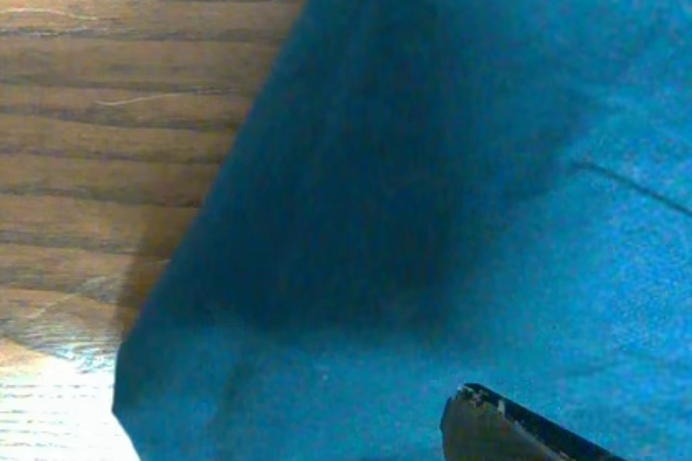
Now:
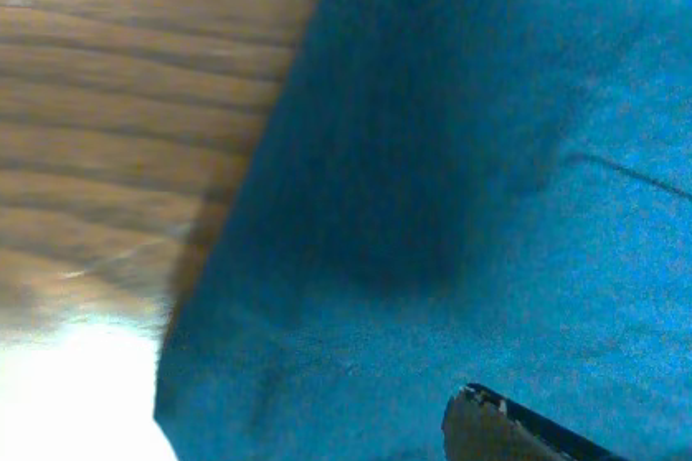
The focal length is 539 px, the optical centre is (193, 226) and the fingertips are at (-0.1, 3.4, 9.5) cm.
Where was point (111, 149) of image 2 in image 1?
[80, 175]
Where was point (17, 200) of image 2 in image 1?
out of view
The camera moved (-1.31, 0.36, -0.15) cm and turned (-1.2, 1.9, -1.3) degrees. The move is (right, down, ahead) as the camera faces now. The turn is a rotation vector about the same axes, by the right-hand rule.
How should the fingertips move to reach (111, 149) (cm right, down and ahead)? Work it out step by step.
Match in image 1: (80, 175)
Lens distortion: small
Corrected for the turn = (80, 175) rotated by (1.2, -1.9, 1.3) degrees = (62, 160)
Parallax in x = 62 - 111 = -49 px
Pixels from centre = 62 - 193 = -131 px
Depth = (focal length · move right - pixels from centre · move ahead) / parallax = (539 · (-1.31) - (-131) · (-0.15)) / (-49) = (-706.09 - 19.65) / (-49) = -725.74 / (-49) = 14.8 cm
Right of the camera = (x - centre x) · depth / focal length = (111 - 193) · 14.8 / 539 = -2.3 cm
Down from the camera = (y - centre y) · depth / focal length = (149 - 226) · 14.8 / 539 = -2.1 cm
Offset = (right, down, depth) - fingertips = (-2.3, -2.1, 14.8) - (-0.1, 3.4, 9.5) = (-2.2, -5.5, 5.3) cm
Between the fingers? no
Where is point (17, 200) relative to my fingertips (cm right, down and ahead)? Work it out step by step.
Match in image 1: out of view, so can't triangulate
Estimated depth ≈ 14.0 cm
Right of the camera = (x - centre x) · depth / focal length = (17 - 193) · 14.0 / 539 = -4.6 cm
Down from the camera = (y - centre y) · depth / focal length = (200 - 226) · 14.0 / 539 = -0.7 cm
Offset = (right, down, depth) - fingertips = (-4.6, -0.7, 14.0) - (-0.1, 3.4, 9.5) = (-4.5, -4.1, 4.5) cm
Between the fingers? no
